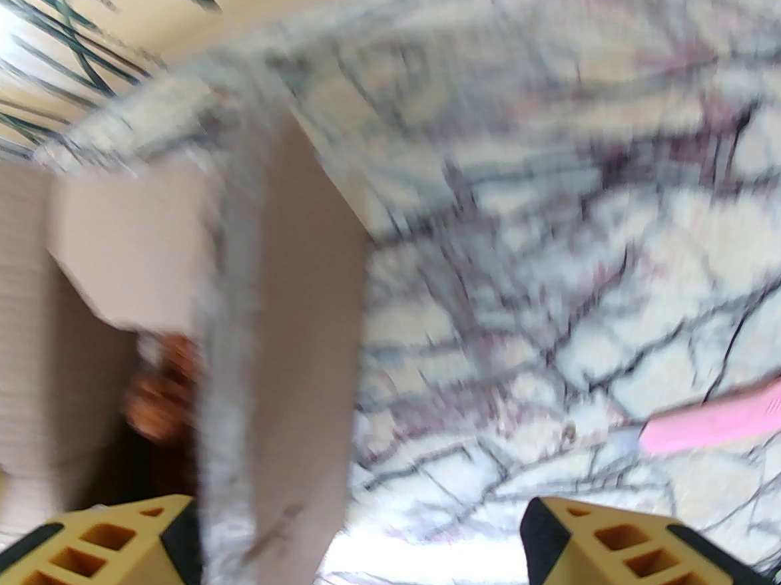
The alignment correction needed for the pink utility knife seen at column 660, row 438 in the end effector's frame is 7.5 in right and 4.7 in down.
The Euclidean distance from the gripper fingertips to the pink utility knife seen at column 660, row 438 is 9.5 in.
